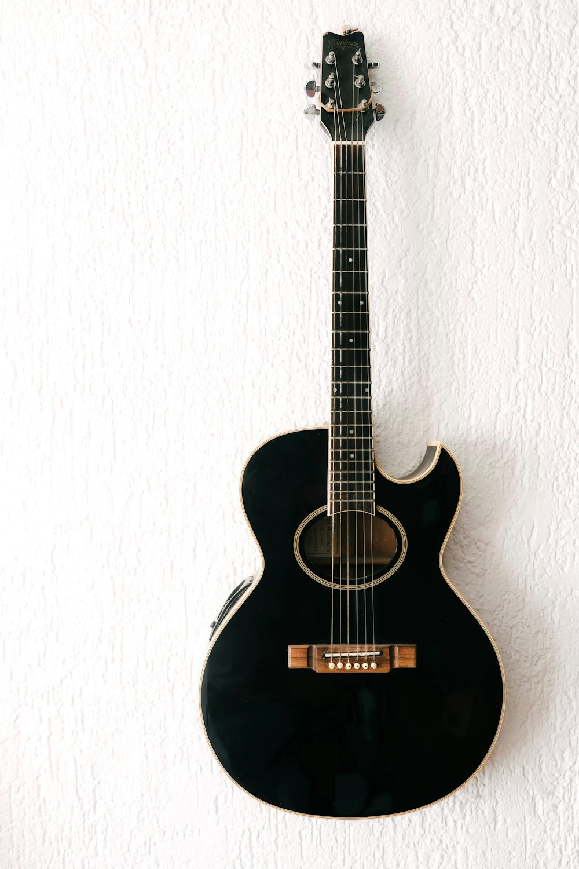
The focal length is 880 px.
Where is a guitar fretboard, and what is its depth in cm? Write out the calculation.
Position in the image: (349, 340)
Edges: (349, 144), (351, 509)
Apparent size = sqrt((351 - 349)^2 + (509 - 144)^2) = 365 px
Actual size: about 46.5 cm
Depth = focal length * actual size / apparent size = 880 * 46.5 / 365 = 112.1 cm
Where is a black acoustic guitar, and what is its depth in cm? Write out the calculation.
Position in the image: (352, 572)
Edges: (346, 30), (352, 815)
Apparent size = sqrt((352 - 346)^2 + (815 - 30)^2) = 785 px
Actual size: about 99.7 cm
Depth = focal length * actual size / apparent size = 880 * 99.7 / 785 = 111.8 cm
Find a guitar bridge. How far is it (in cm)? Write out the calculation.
Position in the image: (351, 657)
Edges: (288, 658), (415, 657)
Apparent size = sqrt((415 - 288)^2 + (658 - 657)^2) = 127 px
Actual size: about 16.1 cm
Depth = focal length * actual size / apparent size = 880 * 16.1 / 127 = 111.6 cm
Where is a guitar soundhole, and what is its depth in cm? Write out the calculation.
Position in the image: (350, 547)
Edges: (297, 548), (405, 547)
Apparent size = sqrt((405 - 297)^2 + (548 - 547)^2) = 108 px
Actual size: about 13.7 cm
Depth = focal length * actual size / apparent size = 880 * 13.7 / 108 = 111.6 cm
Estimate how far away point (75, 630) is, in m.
1.222
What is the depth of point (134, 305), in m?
1.216
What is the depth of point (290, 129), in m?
1.206
